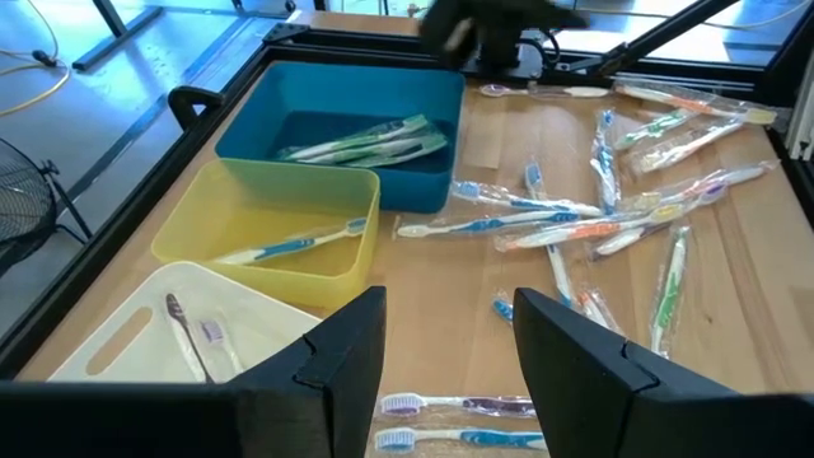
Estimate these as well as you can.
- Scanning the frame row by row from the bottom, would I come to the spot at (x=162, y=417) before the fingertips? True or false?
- True.
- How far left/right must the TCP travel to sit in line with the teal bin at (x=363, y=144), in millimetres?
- Estimate: 70 mm left.
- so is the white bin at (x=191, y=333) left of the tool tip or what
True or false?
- True.
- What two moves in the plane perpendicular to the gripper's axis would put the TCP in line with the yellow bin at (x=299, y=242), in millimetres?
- It's 124 mm left and 96 mm down in the gripper's frame.
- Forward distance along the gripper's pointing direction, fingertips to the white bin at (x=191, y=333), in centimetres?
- The white bin at (x=191, y=333) is 19 cm ahead.
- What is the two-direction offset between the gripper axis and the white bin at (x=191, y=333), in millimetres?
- In gripper coordinates, pointing the fingers straight at the white bin at (x=191, y=333) calls for a shift of 188 mm left and 134 mm down.
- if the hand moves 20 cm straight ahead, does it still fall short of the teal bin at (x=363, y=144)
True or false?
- True.
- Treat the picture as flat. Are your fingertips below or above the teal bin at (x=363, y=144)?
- In the picture, the fingertips are below the teal bin at (x=363, y=144).
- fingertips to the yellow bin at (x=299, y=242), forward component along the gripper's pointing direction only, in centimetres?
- Roughly 29 cm.
